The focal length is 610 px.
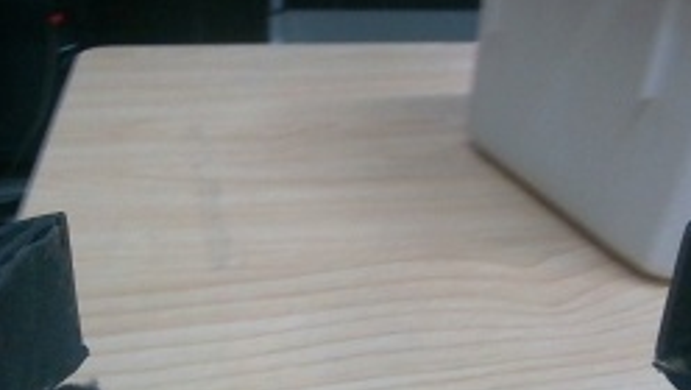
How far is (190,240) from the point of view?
0.800ft

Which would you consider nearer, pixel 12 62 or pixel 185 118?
pixel 185 118

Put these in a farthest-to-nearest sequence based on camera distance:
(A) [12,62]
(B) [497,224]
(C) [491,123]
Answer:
(A) [12,62] → (C) [491,123] → (B) [497,224]

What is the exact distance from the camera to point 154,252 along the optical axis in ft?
0.771

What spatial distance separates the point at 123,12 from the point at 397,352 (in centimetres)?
163.2

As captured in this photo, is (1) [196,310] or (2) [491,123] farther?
(2) [491,123]

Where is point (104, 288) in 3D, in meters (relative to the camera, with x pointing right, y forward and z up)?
(-0.087, 0.212, -0.034)

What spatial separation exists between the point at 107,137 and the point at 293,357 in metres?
0.207

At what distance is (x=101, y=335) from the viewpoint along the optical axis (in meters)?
0.190

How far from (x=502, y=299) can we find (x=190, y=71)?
0.319 m

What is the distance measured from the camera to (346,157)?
0.330 metres

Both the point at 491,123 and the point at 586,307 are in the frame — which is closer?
the point at 586,307

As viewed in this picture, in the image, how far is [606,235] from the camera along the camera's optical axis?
25.6 cm

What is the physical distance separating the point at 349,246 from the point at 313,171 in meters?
0.073

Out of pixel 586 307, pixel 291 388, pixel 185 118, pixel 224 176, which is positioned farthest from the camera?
pixel 185 118

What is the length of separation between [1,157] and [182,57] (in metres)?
1.337

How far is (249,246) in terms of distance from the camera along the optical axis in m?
0.244

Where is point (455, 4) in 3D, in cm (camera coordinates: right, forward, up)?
(33.1, 188.2, 58.0)

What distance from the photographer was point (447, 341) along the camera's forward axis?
0.658ft

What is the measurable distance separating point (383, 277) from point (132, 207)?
0.388ft

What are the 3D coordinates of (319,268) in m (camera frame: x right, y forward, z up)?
(-0.011, 0.232, -0.029)

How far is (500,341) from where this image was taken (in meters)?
0.203

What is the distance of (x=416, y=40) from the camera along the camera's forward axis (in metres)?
1.832
